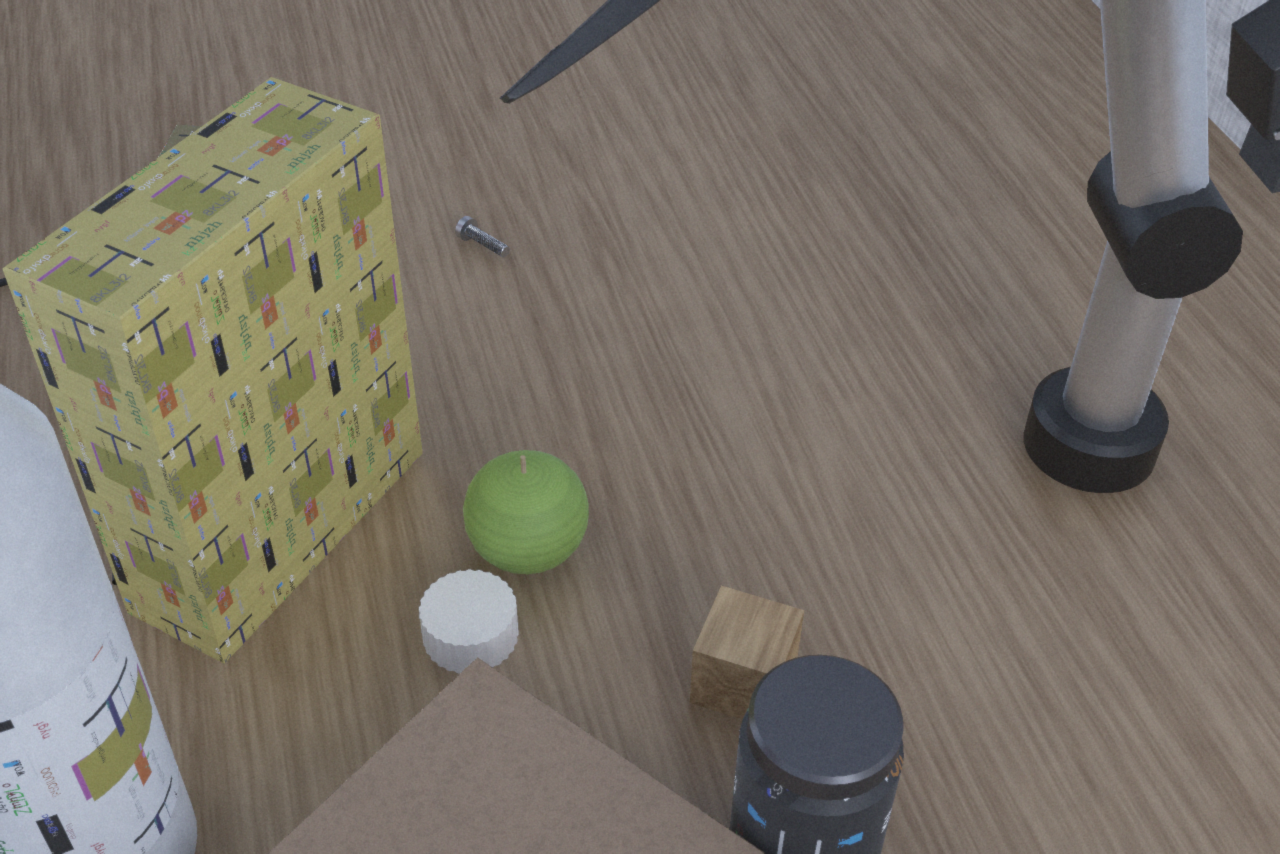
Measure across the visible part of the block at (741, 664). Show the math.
Actual size ~ 5.6 cm
Endpoints: (726, 714), (762, 598)
Size in pixels = sqrt((762 - 726)**2 + (714 - 598)**2) = 121 px
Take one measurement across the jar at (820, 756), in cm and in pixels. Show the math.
Actual size ~ 6.3 cm
Endpoints: (738, 748), (901, 765)
Size in pixels = sqrt((901 - 738)**2 + (765 - 748)**2) = 164 px
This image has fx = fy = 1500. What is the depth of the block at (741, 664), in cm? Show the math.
Distance from the camera = focal length * actual size / size in pixels = 1500 * 5.6 / 121 = 69.4 cm
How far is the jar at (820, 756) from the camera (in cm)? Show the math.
Distance from the camera = focal length * actual size / size in pixels = 1500 * 6.3 / 164 = 57.6 cm
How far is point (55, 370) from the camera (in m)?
0.612
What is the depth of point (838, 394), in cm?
85.0
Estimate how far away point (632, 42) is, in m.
1.123
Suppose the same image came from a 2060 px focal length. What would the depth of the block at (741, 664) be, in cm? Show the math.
Distance from the camera = focal length * actual size / size in pixels = 2060 * 5.6 / 121 = 95.3 cm
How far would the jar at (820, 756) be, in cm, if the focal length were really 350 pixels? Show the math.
Distance from the camera = focal length * actual size / size in pixels = 350 * 6.3 / 164 = 13.4 cm
